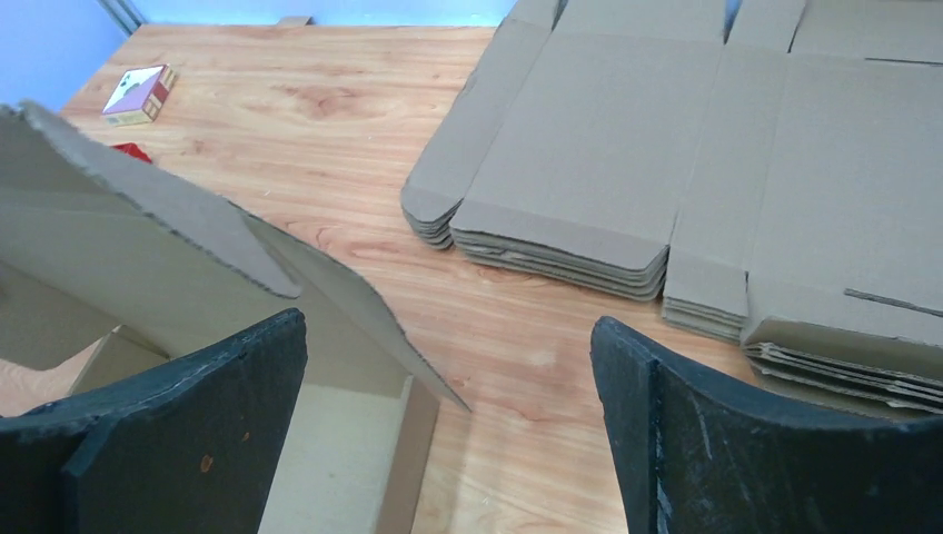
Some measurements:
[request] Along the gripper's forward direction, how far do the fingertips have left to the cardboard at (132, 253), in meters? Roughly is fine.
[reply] 0.08 metres
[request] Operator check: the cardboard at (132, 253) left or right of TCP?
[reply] Left
